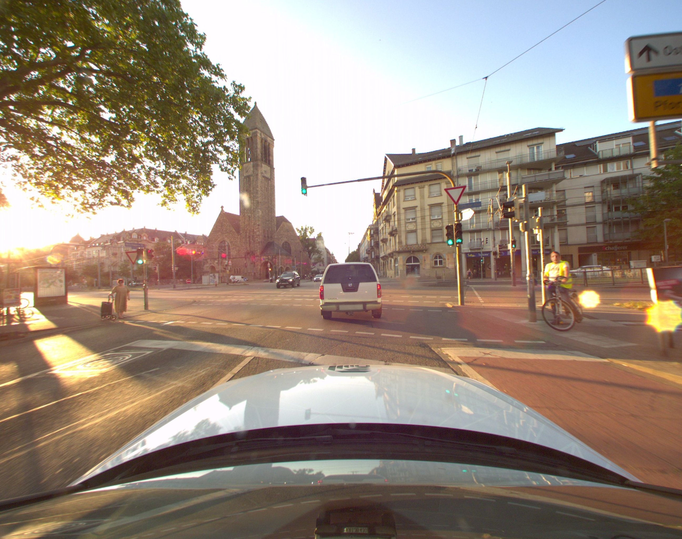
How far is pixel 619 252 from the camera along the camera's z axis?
131 ft

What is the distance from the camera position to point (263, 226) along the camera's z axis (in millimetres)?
69970

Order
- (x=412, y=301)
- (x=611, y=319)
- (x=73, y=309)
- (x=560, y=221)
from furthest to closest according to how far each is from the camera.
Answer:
(x=560, y=221), (x=73, y=309), (x=412, y=301), (x=611, y=319)

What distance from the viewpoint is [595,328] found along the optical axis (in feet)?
17.4

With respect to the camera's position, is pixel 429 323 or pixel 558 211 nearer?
pixel 429 323

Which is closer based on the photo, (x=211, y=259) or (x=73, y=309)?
(x=73, y=309)

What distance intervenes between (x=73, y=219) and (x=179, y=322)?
64.0 feet

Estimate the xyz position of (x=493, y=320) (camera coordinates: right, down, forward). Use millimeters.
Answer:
(3925, 1378, 6769)

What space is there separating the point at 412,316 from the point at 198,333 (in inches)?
240

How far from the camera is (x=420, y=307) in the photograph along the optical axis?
976 cm

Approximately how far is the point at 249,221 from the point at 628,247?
7365 centimetres

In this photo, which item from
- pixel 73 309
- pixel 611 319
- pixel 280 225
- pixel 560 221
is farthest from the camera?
pixel 280 225

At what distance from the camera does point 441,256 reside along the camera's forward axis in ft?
129

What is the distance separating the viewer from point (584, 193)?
1387 inches

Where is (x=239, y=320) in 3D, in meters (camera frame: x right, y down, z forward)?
(-3.46, 1.68, 8.33)

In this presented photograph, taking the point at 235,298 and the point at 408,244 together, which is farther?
the point at 408,244

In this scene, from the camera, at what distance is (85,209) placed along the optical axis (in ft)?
54.4

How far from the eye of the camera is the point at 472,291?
15069mm

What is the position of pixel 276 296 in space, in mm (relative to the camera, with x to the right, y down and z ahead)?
(-4486, 1846, 16548)

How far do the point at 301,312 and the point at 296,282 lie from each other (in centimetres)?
1941

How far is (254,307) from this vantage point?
11.5m

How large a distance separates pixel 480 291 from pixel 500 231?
26.2 m

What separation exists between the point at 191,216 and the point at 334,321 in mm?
15354
